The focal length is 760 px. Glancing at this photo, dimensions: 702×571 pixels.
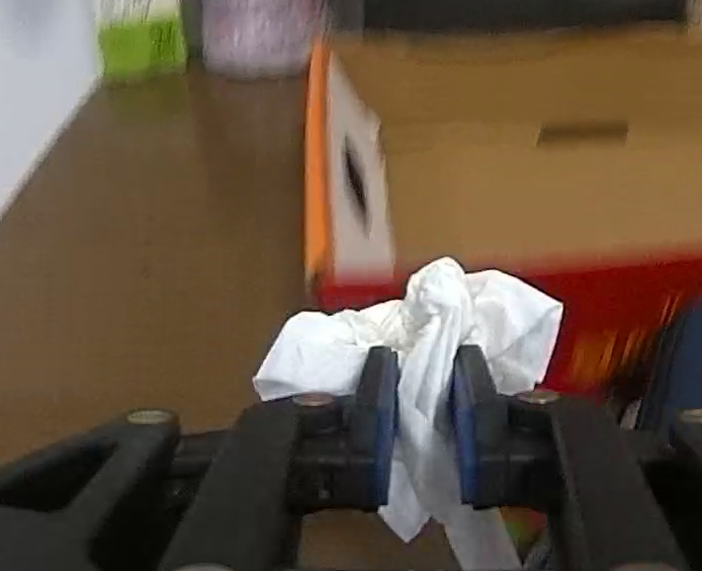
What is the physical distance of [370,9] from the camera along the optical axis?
0.549m

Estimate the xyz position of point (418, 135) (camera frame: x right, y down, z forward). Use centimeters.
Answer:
(4.1, -9.2, 45.6)

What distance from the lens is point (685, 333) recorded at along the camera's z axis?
0.740 feet

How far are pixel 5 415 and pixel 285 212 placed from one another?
0.622 feet

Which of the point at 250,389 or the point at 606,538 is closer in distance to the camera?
the point at 606,538

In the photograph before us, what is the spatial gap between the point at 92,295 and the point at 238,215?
9.6 centimetres

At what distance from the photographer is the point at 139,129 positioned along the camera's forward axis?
514mm

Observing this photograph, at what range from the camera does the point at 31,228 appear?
0.416 m

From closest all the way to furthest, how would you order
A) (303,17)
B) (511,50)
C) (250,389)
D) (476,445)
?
(476,445) → (250,389) → (511,50) → (303,17)

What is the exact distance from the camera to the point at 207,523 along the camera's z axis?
2.90 inches

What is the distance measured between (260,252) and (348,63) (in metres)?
0.129

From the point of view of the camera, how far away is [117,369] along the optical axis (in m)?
0.319

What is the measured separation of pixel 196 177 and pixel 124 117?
0.396 feet

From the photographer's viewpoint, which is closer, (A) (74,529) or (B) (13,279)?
(A) (74,529)

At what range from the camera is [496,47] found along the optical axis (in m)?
0.425

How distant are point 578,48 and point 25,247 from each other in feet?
1.129

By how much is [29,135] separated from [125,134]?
30.5 cm

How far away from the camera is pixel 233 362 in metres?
0.319

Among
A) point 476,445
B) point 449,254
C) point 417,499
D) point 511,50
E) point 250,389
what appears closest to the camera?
point 476,445

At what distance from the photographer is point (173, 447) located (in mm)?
96

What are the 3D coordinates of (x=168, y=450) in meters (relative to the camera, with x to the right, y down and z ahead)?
(-0.023, 0.021, 0.094)

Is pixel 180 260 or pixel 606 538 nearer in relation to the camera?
pixel 606 538

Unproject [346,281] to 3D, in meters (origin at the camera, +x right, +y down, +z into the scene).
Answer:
(-0.001, -0.001, 0.242)
